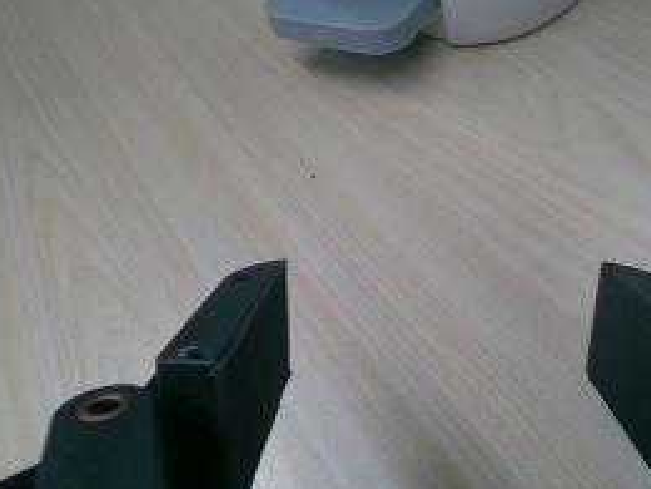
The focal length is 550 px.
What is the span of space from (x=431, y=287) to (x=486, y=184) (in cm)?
4.4

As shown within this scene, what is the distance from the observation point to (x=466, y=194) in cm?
18.5

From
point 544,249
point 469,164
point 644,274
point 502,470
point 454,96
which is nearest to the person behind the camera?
point 644,274

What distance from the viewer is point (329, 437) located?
15.0 centimetres

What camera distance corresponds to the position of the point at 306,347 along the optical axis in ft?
0.55

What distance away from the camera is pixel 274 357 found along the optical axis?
9.2cm

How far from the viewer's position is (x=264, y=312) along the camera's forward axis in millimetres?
88

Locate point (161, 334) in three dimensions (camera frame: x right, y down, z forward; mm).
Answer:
(-54, 30, 187)

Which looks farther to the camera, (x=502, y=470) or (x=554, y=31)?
(x=554, y=31)

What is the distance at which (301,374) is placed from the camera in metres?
0.16

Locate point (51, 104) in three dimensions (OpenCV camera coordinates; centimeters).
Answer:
(-13.5, -7.0, 28.9)

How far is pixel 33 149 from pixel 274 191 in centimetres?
13.2

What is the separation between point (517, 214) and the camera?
0.571 feet

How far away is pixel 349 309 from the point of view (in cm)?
17.1

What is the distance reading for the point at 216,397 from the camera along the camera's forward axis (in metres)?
0.07

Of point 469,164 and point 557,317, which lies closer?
point 557,317

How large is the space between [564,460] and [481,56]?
16.3 centimetres

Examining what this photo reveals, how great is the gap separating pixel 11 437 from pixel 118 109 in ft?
0.51

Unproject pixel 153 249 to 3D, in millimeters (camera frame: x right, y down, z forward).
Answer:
(-63, 2, 210)

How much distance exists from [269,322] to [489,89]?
159mm

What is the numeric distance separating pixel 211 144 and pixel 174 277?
2.58 inches

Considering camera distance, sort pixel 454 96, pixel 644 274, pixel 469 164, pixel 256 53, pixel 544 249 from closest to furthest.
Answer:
pixel 644 274
pixel 544 249
pixel 469 164
pixel 454 96
pixel 256 53

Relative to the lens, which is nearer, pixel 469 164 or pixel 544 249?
pixel 544 249
